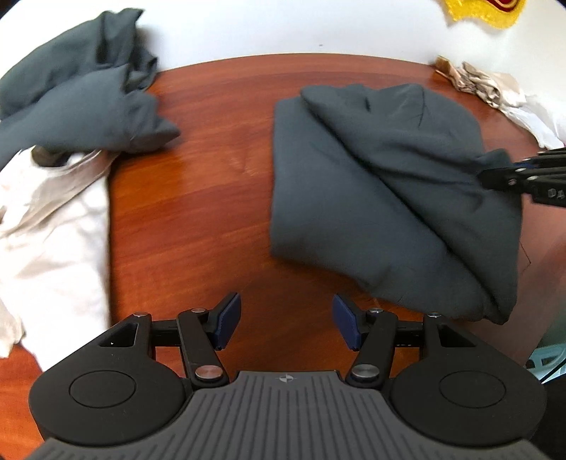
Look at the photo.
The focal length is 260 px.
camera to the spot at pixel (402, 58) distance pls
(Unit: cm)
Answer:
Close to 59.8 centimetres.
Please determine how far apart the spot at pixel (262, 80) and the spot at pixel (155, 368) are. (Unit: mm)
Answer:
Somewhere around 467 millimetres.
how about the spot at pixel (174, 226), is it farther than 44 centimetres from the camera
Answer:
No.
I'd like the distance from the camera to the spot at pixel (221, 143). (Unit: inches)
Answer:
12.5 inches or so.
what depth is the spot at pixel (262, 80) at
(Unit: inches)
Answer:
Its depth is about 16.2 inches.
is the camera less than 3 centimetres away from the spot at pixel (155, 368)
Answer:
No.
